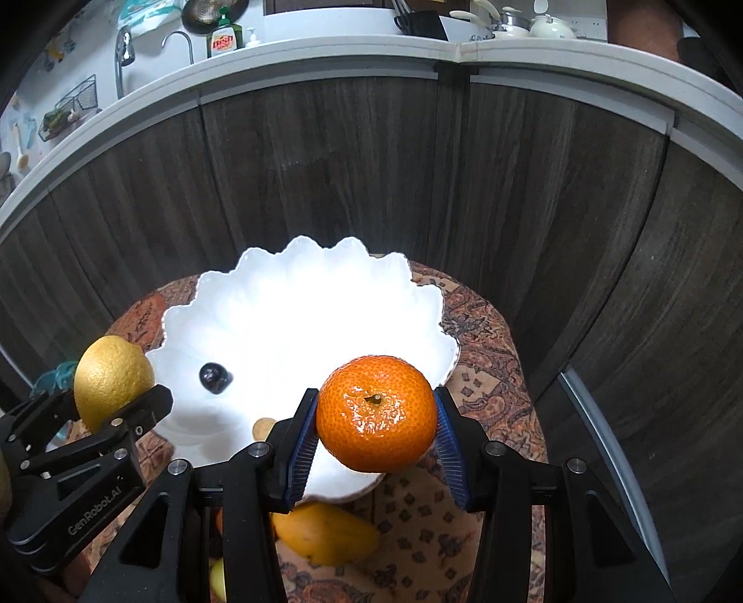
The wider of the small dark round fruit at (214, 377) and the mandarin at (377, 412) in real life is the mandarin.
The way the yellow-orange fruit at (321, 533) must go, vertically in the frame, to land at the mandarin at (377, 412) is up.
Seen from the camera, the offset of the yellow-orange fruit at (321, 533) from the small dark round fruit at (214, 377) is 11.9 cm to the right, 8.6 cm down and 9.2 cm back.
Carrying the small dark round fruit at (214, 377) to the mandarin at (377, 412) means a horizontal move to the right in the frame.
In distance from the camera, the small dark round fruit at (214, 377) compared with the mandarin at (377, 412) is farther.
